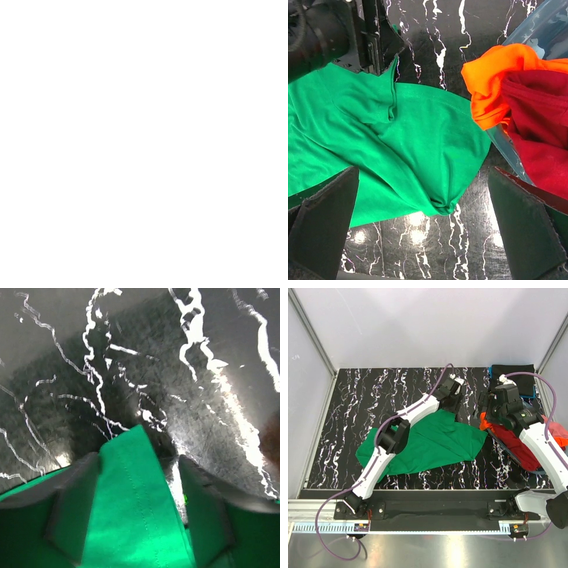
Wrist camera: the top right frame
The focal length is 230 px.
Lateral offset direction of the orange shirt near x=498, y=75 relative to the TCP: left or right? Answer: right
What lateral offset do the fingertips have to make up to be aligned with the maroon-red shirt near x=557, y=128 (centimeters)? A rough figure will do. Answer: 13 right
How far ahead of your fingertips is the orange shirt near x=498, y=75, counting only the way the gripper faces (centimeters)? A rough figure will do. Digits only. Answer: 12
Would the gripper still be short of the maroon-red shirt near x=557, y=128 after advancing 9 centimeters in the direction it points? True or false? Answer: False.
